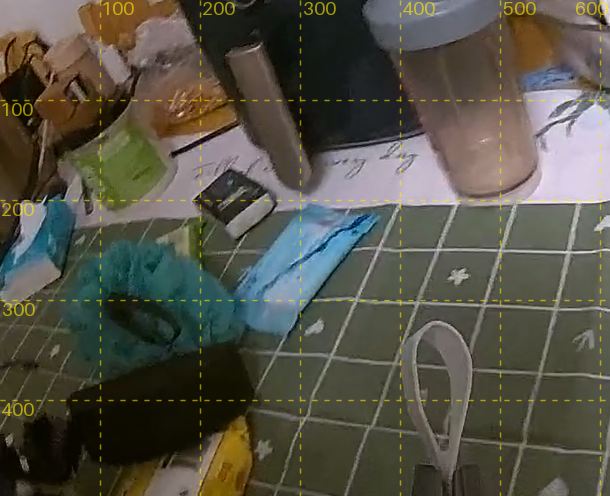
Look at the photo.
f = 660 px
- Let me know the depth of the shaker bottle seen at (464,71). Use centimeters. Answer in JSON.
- {"result_cm": 39.7}
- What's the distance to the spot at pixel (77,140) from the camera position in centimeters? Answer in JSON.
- {"result_cm": 67.2}
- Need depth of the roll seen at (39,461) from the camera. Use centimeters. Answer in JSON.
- {"result_cm": 38.2}
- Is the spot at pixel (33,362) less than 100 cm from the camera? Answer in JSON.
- {"result": true}
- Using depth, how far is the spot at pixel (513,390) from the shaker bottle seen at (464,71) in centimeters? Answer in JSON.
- {"result_cm": 19.8}
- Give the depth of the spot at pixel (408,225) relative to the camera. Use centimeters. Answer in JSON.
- {"result_cm": 50.5}
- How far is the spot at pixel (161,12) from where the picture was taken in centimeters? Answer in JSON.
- {"result_cm": 104.0}
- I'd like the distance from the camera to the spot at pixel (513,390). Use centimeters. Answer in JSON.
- {"result_cm": 36.2}
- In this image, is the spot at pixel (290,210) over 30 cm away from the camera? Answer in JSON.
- {"result": true}
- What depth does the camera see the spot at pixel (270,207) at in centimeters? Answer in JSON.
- {"result_cm": 59.3}
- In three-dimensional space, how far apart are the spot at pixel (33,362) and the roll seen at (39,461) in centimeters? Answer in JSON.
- {"result_cm": 25.9}
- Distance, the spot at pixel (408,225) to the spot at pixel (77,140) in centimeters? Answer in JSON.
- {"result_cm": 37.7}
